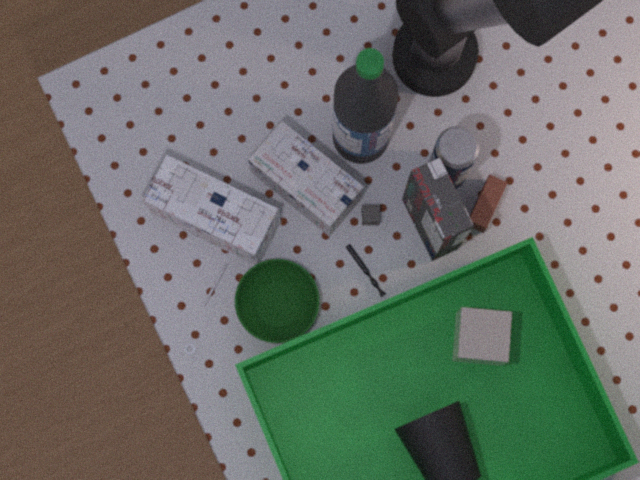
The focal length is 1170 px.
### I need to know: is the box @ (305, 178) nearer the camera than the surface at (72, 193) is? Write 1 for yes and 0 for no.
1

### The bottle @ (364, 108) closer than 3ft to the lens? Write 1 for yes and 0 for no.
0

### depth check: the surface at (22, 294) beyond the block @ (487, 202)? Write 1 for yes and 0 for no.
1

### Guess how far the surface at (216, 441) is from the lens. Use a full sentence.
The z-distance from the camera to the surface at (216, 441) is 4.9ft.

### The surface at (325, 406) closer than 2.1ft to the lens? Write 1 for yes and 0 for no.
0

